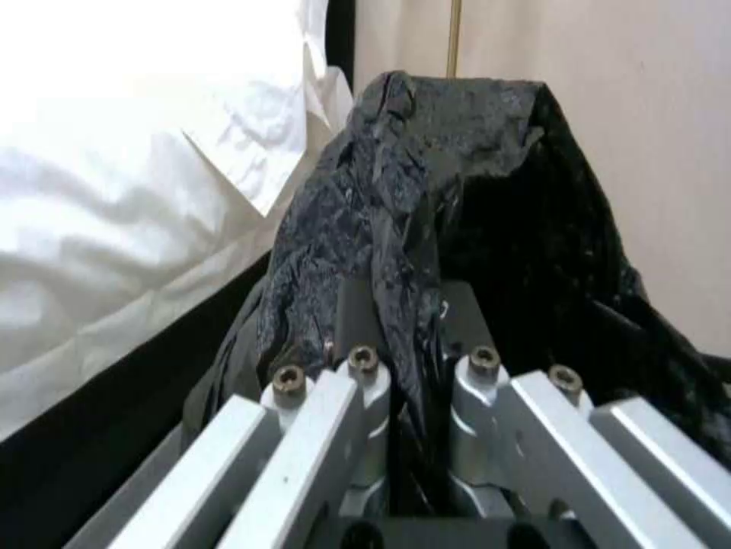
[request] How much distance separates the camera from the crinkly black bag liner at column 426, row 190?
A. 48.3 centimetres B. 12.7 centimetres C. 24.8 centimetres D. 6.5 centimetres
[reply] B
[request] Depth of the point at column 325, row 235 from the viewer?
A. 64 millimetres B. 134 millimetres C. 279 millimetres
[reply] B
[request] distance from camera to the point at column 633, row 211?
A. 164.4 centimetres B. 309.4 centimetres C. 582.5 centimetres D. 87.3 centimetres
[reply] D
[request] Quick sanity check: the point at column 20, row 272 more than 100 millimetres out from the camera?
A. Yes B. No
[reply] A
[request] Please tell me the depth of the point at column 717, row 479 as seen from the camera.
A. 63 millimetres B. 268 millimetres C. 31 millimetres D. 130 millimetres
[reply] A
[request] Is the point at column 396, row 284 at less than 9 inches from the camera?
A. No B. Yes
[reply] B
